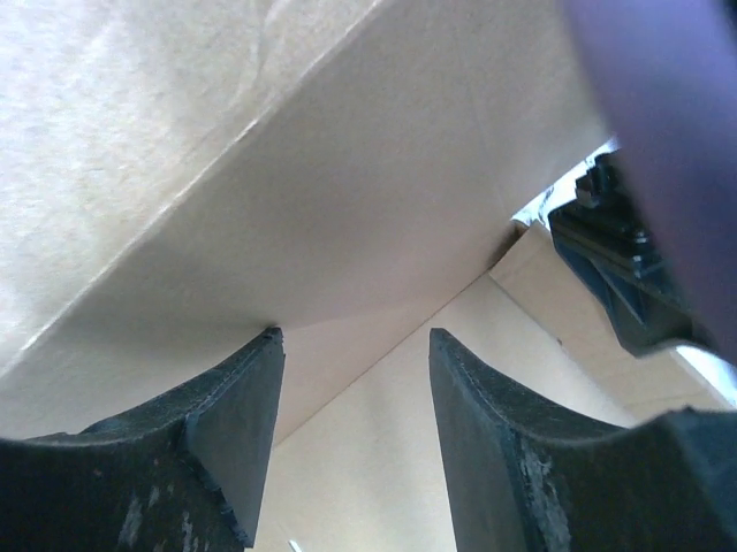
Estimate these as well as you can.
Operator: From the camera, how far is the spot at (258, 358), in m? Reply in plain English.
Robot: The spot at (258, 358) sits 0.116 metres from the camera.
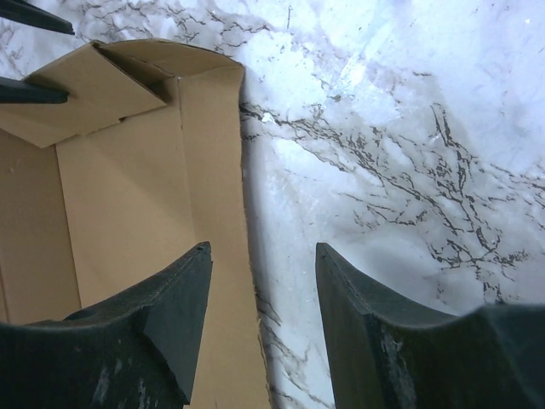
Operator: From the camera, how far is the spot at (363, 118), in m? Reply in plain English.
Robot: The spot at (363, 118) sits 0.173 metres from the camera.
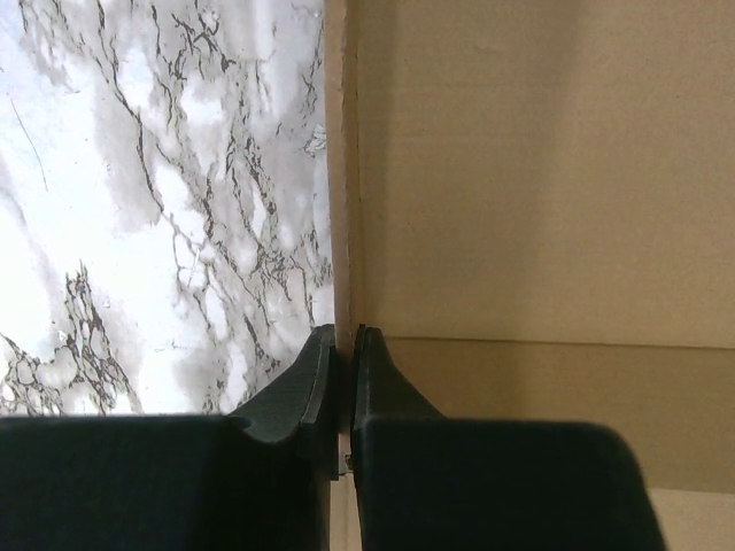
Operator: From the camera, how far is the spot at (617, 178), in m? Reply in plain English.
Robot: The spot at (617, 178) sits 0.158 metres from the camera.
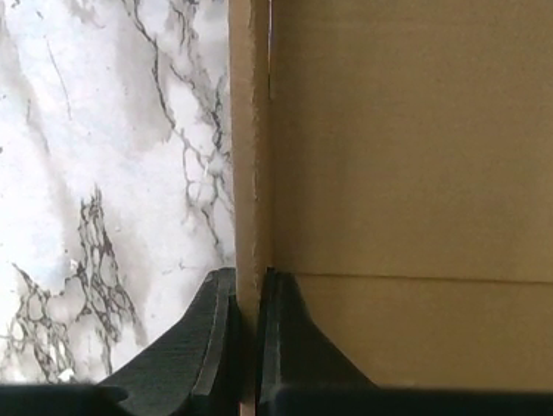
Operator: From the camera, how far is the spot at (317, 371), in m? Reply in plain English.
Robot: The spot at (317, 371) sits 0.083 metres from the camera.
